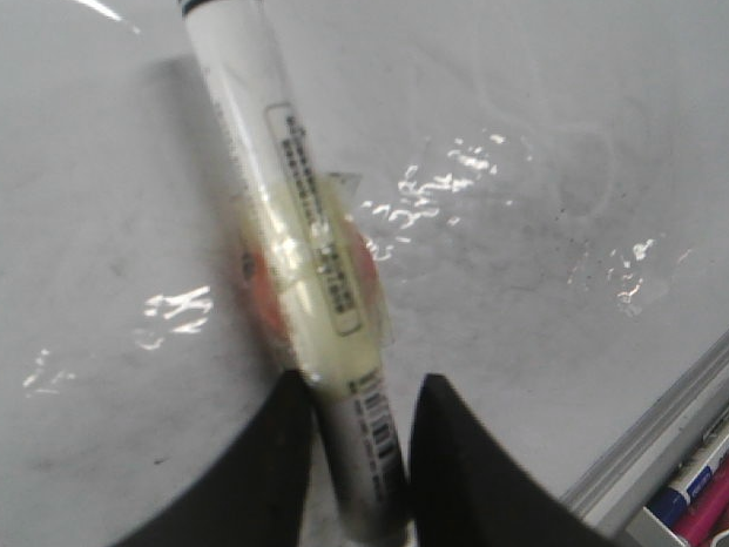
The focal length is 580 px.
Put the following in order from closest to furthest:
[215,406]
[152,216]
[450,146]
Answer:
1. [215,406]
2. [152,216]
3. [450,146]

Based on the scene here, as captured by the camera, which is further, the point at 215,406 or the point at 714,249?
the point at 714,249

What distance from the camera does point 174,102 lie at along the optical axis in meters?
0.122

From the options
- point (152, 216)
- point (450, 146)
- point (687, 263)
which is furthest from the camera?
point (687, 263)

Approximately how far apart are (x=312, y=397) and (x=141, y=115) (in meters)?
0.068

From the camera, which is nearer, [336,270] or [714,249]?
[336,270]

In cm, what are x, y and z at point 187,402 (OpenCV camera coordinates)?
(-3.6, 2.6, 12.1)

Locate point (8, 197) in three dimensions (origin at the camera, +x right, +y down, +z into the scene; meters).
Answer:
(-0.064, -0.014, 0.105)

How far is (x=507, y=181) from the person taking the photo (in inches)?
7.04

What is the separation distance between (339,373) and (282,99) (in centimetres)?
5.7

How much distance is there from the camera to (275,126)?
115 millimetres

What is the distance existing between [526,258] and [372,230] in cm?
6.4

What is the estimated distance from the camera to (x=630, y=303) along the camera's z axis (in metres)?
0.235

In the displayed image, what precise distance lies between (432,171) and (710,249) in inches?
6.85

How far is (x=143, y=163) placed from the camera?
0.119 meters

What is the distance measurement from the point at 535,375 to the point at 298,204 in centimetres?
11.4

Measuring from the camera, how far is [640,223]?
23.7 cm

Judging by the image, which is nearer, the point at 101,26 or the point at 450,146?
the point at 101,26

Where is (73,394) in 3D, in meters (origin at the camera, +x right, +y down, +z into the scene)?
(-0.054, 0.023, 0.109)

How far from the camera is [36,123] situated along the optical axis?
0.351 feet

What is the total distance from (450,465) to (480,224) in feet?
0.278

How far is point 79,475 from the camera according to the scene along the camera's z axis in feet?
0.360

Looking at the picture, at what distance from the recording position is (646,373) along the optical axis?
0.230 m
